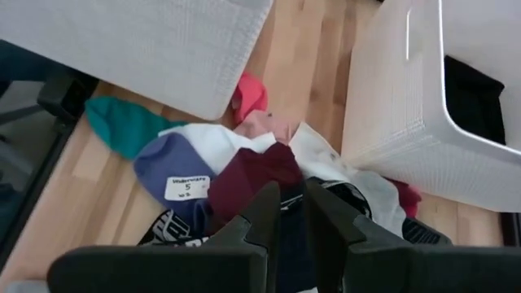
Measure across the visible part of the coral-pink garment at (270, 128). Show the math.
Physical size ~ 8.0 cm
Endpoints: (243, 120), (292, 136)
Size in pixels = sqrt((292 - 243)**2 + (136 - 120)**2) = 52 px
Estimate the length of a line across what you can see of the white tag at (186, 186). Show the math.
Physical size ~ 2.9 cm
Endpoints: (186, 177), (187, 200)
Size in pixels = sqrt((187 - 186)**2 + (200 - 177)**2) = 23 px
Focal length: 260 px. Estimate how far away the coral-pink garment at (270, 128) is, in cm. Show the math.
Depth = focal length * physical size / size in pixels = 260 * 8.0 / 52 = 40.0 cm
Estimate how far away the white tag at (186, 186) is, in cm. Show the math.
Depth = focal length * physical size / size in pixels = 260 * 2.9 / 23 = 32.8 cm
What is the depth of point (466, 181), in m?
0.34
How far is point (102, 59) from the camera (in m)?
0.29
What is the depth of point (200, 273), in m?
0.04
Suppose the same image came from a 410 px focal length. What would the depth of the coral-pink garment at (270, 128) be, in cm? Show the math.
Depth = focal length * physical size / size in pixels = 410 * 8.0 / 52 = 63.1 cm
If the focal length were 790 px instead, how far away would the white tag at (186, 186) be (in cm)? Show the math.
Depth = focal length * physical size / size in pixels = 790 * 2.9 / 23 = 99.6 cm
